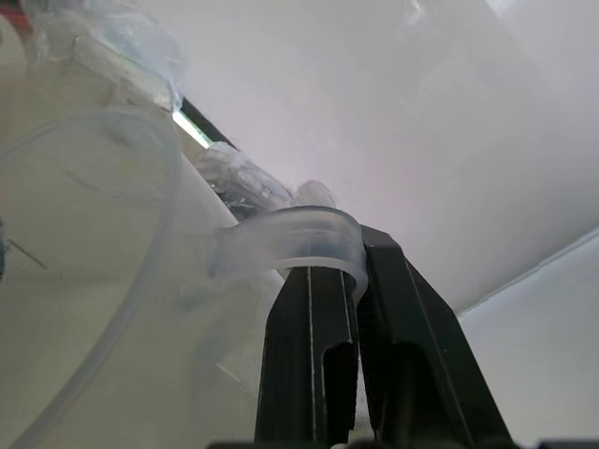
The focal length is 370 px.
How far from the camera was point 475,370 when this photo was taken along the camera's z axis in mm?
60

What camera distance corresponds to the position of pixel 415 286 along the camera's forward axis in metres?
0.069

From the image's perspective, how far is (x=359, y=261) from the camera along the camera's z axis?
72 millimetres

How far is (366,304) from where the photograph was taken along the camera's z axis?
0.070m

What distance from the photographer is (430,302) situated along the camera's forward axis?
0.066 meters

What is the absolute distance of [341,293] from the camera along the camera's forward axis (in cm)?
6.5

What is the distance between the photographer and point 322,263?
71mm

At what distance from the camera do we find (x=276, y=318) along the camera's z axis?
64mm

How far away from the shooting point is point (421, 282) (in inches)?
2.79

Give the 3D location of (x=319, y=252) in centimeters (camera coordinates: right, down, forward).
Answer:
(0.5, 0.5, 7.3)

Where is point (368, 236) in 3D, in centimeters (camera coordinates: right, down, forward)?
(1.7, 0.2, 8.2)
